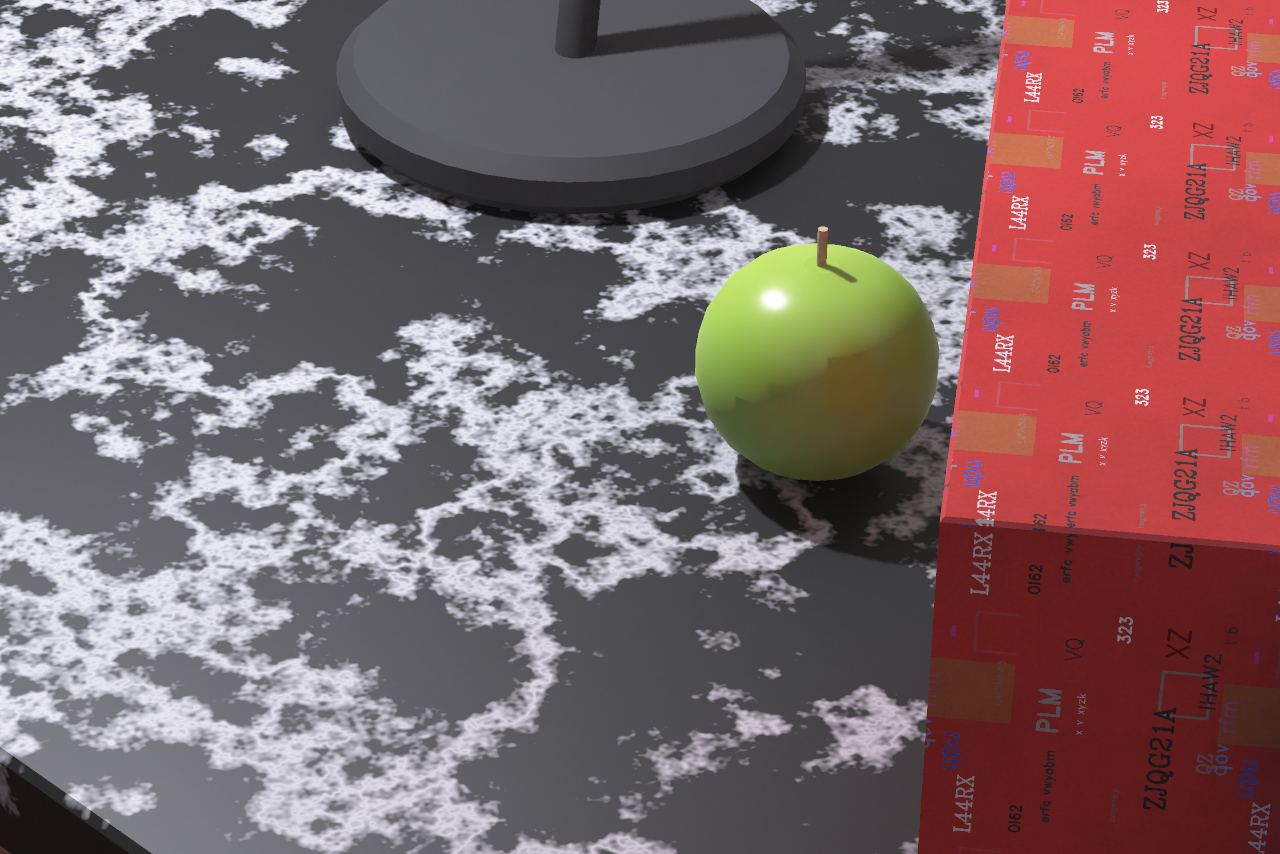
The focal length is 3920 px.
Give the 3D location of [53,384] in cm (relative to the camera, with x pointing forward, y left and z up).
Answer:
(101.8, 15.2, 1.1)

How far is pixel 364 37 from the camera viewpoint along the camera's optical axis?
1.146m

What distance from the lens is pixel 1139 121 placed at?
2.600 ft

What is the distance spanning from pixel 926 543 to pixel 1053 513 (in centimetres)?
29.0

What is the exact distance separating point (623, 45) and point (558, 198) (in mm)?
76

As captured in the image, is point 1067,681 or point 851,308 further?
point 851,308

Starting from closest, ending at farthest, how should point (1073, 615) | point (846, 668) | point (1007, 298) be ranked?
point (1073, 615)
point (1007, 298)
point (846, 668)

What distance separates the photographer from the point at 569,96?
3.665 feet

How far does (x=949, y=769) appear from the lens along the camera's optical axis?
70.0cm

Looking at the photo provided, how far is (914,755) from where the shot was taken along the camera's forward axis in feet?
2.923

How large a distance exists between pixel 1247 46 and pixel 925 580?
0.600ft

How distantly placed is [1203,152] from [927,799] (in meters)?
0.157

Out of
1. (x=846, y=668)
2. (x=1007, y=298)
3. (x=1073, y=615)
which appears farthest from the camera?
(x=846, y=668)

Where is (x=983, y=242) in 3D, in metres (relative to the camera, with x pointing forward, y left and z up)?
(0.751, -0.066, 0.035)

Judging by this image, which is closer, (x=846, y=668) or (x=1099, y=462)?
(x=1099, y=462)

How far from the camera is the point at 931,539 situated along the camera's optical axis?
0.964m

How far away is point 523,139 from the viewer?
109.5cm

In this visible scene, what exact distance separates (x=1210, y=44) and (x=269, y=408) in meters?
0.296

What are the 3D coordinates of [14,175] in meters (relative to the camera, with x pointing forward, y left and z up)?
(1.111, 0.177, 0.071)

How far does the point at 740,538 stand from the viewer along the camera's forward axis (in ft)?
3.160

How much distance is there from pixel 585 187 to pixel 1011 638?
0.424m

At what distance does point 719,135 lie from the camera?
110.0cm
